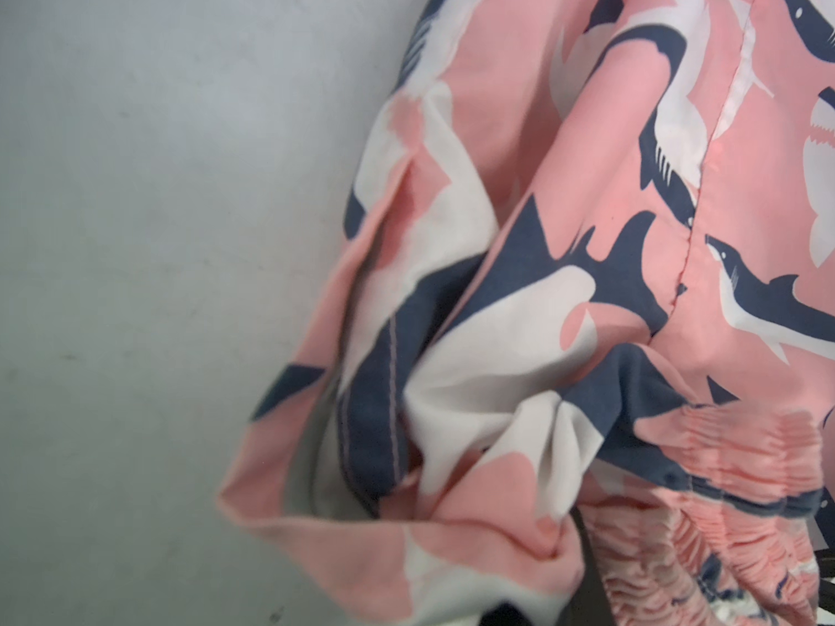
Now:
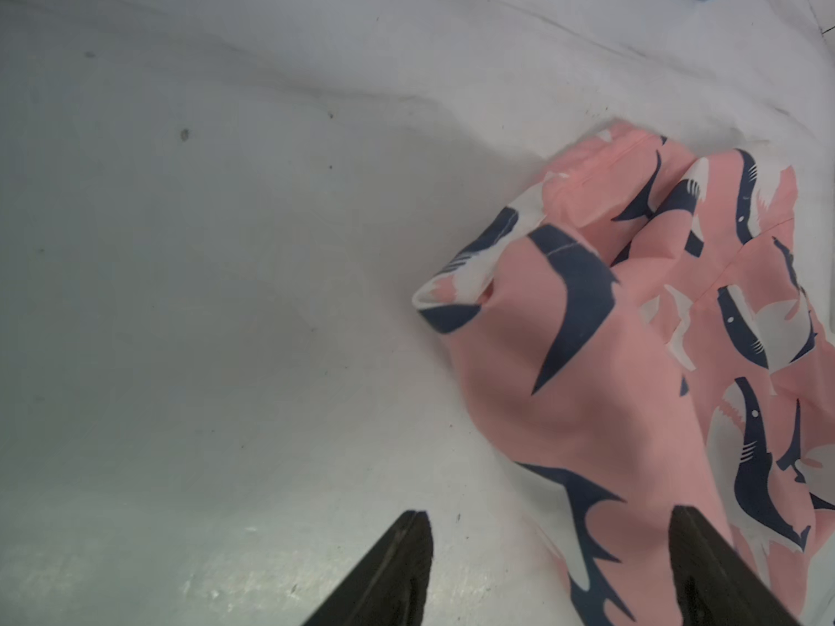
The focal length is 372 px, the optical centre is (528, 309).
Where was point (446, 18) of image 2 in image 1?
out of view
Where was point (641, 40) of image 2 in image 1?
out of view
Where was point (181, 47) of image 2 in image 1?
out of view
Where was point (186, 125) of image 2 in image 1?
out of view
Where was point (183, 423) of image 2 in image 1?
out of view
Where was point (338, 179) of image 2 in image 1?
out of view
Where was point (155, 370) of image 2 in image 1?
out of view
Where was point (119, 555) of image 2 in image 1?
out of view
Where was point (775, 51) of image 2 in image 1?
out of view
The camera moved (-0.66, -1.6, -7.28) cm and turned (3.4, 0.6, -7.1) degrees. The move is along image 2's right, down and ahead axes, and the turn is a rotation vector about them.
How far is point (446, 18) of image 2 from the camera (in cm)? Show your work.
Match in image 1: out of view, so can't triangulate
Estimated depth: about 15.6 cm
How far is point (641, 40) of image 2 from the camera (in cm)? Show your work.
Match in image 1: out of view, so can't triangulate
Estimated depth: about 22.9 cm
